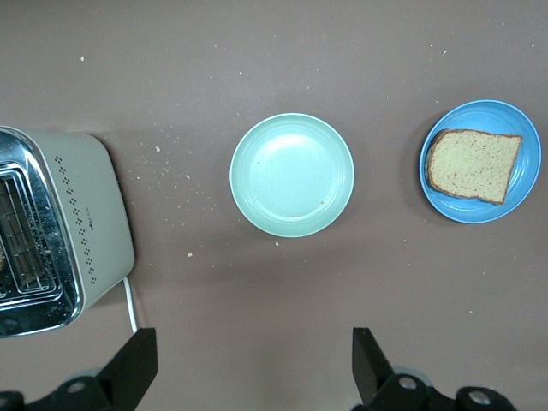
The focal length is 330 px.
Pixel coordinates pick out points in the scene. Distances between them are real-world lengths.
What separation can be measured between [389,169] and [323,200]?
0.400 ft

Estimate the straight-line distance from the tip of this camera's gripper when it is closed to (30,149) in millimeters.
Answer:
354

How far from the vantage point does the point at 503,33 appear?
1.701ft

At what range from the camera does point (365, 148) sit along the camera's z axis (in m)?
0.546

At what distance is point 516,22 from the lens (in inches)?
20.31

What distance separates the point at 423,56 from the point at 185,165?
42.0cm

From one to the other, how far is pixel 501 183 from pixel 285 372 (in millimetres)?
495

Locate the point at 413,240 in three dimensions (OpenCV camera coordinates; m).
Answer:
(0.238, 0.054, 0.574)

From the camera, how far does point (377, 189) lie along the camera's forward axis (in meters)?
0.558

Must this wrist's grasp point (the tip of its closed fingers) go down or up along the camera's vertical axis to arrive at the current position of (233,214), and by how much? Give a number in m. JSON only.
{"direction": "up", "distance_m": 0.053}

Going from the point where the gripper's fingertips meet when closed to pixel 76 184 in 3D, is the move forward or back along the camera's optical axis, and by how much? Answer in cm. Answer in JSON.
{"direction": "forward", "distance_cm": 25.6}

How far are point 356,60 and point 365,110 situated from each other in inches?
3.12

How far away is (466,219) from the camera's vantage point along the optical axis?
0.551 metres

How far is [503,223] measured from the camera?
571 mm

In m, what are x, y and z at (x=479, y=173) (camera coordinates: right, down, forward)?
(0.326, -0.058, 0.530)

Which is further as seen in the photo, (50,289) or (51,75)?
(51,75)

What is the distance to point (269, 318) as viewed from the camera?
1.953 ft

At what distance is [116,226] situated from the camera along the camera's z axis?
1.646 feet

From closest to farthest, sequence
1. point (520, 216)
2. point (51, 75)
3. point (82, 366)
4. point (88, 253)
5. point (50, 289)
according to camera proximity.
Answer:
point (50, 289) < point (88, 253) < point (51, 75) < point (520, 216) < point (82, 366)

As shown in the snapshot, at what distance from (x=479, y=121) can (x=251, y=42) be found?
0.388 meters

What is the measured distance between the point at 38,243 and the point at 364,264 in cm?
47.5

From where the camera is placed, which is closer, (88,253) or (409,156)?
(88,253)

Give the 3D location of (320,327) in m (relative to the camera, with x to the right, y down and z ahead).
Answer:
(0.080, 0.215, 0.600)

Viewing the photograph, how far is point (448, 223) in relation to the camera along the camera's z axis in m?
0.569

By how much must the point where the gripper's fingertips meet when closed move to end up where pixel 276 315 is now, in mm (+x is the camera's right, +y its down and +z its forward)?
(11, 129, 431)

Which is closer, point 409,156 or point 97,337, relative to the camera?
point 409,156

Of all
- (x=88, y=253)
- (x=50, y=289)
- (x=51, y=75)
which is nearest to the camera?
(x=50, y=289)
